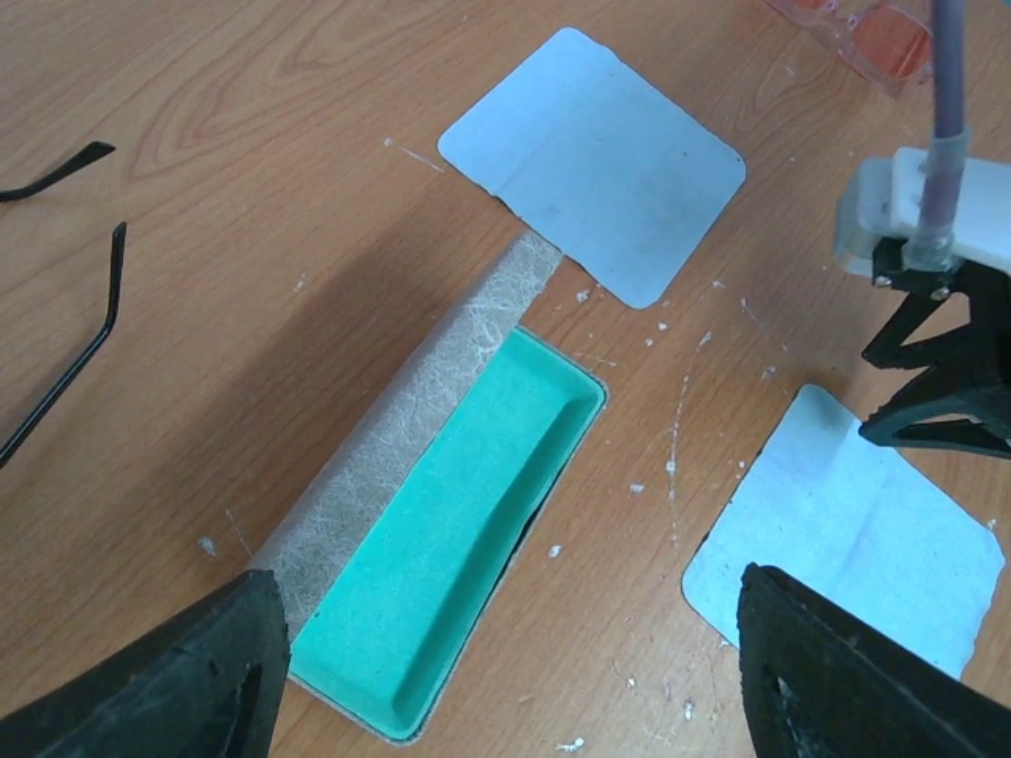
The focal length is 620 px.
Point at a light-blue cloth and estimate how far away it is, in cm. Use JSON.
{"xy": [594, 158], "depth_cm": 33.9}
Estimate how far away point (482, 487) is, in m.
0.261
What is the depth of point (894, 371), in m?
0.340
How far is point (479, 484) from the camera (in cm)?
26.1
